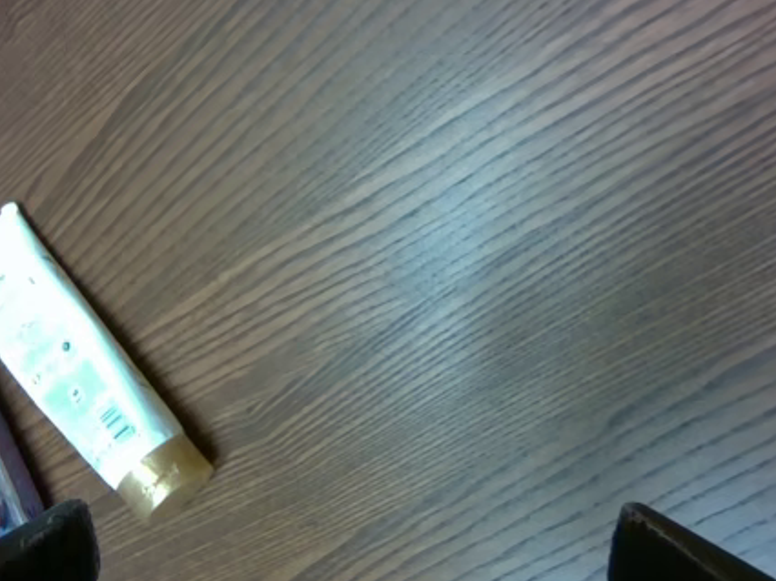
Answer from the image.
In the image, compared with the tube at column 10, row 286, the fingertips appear lower.
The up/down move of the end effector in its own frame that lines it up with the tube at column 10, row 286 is 2.4 inches down.
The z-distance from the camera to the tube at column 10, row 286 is 14.1 inches.
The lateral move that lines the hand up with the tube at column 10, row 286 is 8.2 inches to the left.
